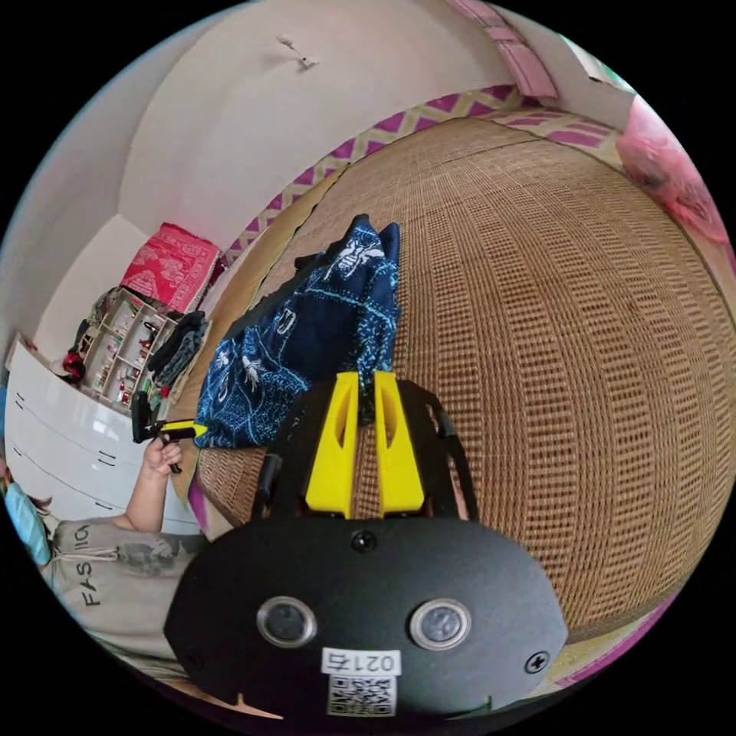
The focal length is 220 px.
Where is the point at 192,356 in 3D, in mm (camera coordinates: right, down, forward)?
(-1045, -111, 1013)

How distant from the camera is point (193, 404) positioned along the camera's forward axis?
2.188ft

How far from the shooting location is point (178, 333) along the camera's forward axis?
0.932 m

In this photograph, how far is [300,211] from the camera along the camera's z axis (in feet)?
4.074

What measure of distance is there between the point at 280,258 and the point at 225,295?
3.103 ft

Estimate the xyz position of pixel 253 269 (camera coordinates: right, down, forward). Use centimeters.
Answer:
(-69.1, -61.8, 106.9)

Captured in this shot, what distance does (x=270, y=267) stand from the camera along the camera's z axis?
803 mm

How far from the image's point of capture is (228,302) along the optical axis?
108.7cm

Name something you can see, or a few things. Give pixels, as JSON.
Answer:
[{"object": "white cabinet", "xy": [53, 459]}]

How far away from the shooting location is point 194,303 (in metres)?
2.380

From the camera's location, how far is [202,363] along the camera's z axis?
0.836 m

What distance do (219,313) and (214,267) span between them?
239.3 centimetres

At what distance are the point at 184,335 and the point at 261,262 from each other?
601 millimetres

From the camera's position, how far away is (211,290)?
102.29 inches
